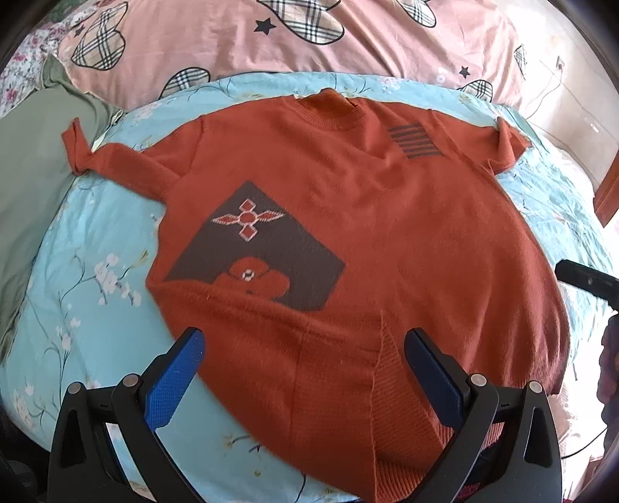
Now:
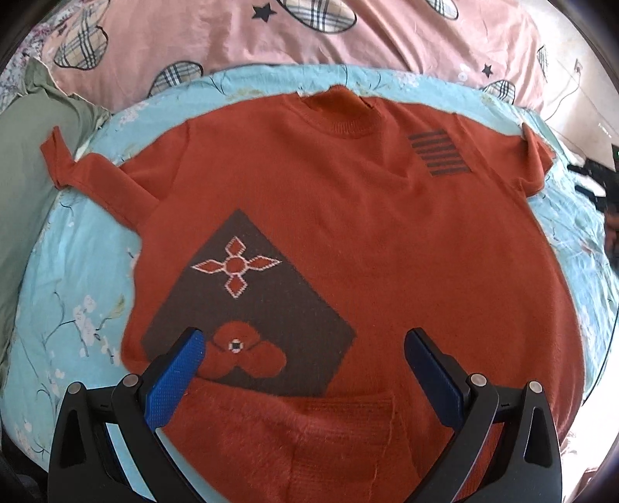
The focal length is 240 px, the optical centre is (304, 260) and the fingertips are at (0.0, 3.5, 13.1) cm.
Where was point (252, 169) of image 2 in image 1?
[258, 153]
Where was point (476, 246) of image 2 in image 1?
[446, 209]
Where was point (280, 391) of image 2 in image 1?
[286, 304]
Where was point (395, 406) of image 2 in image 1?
[383, 321]
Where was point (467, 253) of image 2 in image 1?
[439, 213]
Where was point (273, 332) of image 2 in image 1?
[279, 264]
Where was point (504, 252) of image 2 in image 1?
[473, 215]
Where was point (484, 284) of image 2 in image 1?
[456, 236]
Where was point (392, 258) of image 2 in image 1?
[374, 214]
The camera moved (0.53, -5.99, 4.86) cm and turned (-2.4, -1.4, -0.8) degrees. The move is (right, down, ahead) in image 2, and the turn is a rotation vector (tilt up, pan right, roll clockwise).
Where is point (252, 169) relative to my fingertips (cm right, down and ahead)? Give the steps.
Same point in image 1: (258, 153)
Lens distortion: too large to triangulate
Estimated depth ~ 25.5 cm
Right of the camera ~ -6.0 cm
Down from the camera ~ -10.3 cm
Offset = (right, down, depth) - fingertips = (-6.0, -10.3, 25.5) - (0.0, 3.5, 13.1) = (-6.0, -13.8, 12.4) cm
Would the fingertips close on that exact spot? no
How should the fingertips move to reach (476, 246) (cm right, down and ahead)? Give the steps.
Same point in image 1: (446, 209)
Lens distortion: too large to triangulate
Estimated depth ~ 20.5 cm
Right of the camera ~ 18.0 cm
Down from the camera ~ -1.4 cm
Offset = (right, down, depth) - fingertips = (18.0, -1.4, 20.5) - (0.0, 3.5, 13.1) = (18.0, -4.9, 7.4) cm
Would the fingertips close on that exact spot? no
